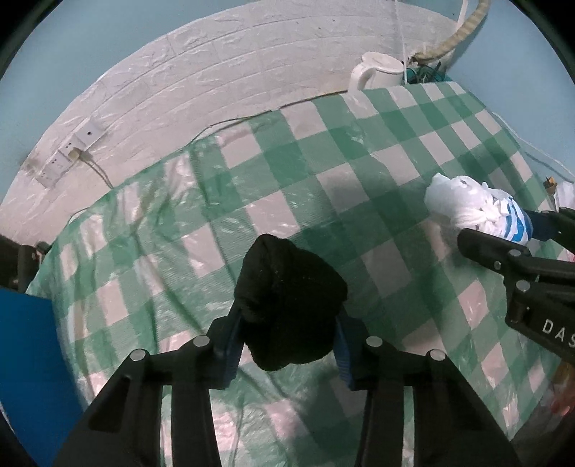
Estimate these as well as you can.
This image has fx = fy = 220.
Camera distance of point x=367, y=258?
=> 5.8 inches
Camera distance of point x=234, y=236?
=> 6.0 inches
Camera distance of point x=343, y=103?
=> 6.5 inches
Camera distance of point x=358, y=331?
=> 3.3 inches
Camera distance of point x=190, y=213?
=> 6.1 inches
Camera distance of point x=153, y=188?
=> 6.1 inches
